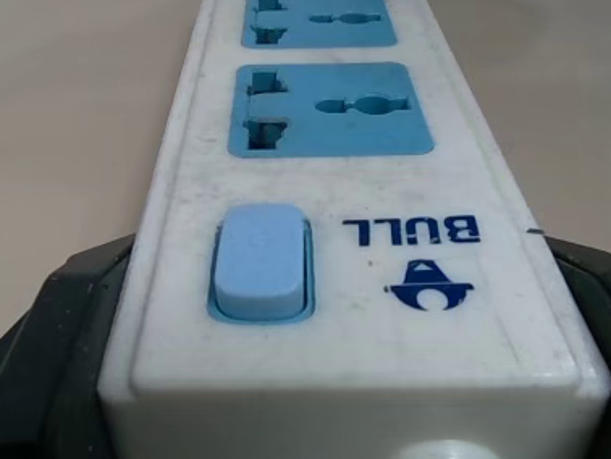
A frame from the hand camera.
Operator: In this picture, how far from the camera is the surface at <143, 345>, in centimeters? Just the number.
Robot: 6.9
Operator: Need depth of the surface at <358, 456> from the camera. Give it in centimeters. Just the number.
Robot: 7.3
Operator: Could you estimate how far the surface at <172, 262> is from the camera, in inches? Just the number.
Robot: 3.1
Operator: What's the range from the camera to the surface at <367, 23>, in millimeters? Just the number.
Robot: 141
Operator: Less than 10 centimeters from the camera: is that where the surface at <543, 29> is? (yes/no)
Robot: No.
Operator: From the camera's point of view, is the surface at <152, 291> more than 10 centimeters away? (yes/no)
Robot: No.
